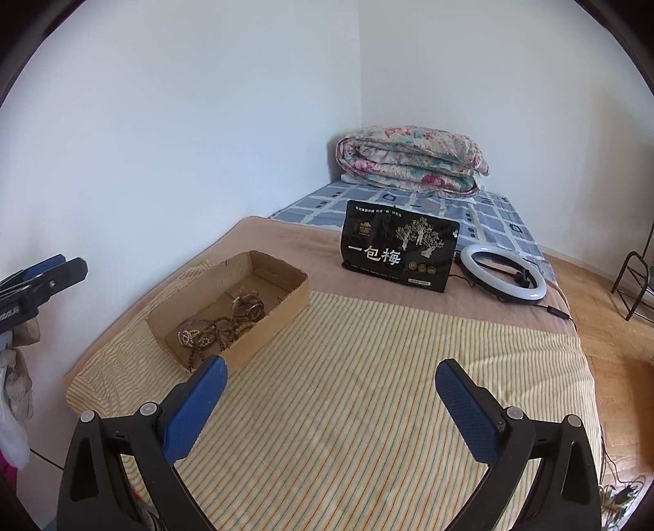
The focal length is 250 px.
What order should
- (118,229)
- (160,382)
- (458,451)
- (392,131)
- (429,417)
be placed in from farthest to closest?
(392,131)
(118,229)
(160,382)
(429,417)
(458,451)

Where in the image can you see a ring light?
(505,278)

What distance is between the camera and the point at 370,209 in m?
0.491

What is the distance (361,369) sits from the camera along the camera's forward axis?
1.137 feet

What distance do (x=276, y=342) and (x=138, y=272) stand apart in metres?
0.398

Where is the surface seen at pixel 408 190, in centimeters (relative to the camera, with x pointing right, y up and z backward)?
(39.1, 45.8, -112.6)

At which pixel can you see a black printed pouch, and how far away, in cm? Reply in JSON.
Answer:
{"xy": [399, 247], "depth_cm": 49.0}

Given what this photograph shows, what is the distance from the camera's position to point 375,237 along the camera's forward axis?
0.504 m

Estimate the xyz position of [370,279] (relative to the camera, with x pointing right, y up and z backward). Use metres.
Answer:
(0.090, 0.010, -0.527)

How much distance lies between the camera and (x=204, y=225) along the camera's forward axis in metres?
0.638

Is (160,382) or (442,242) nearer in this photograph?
(160,382)

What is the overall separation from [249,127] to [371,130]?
637 millimetres

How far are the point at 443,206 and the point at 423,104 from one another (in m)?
0.812

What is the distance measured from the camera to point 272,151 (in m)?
0.797

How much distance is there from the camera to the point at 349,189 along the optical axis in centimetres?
115.7

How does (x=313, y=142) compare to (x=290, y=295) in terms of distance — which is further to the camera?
(x=313, y=142)

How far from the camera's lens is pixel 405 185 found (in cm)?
112.0

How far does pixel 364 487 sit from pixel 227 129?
2.766ft

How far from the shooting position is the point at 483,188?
1.320 metres
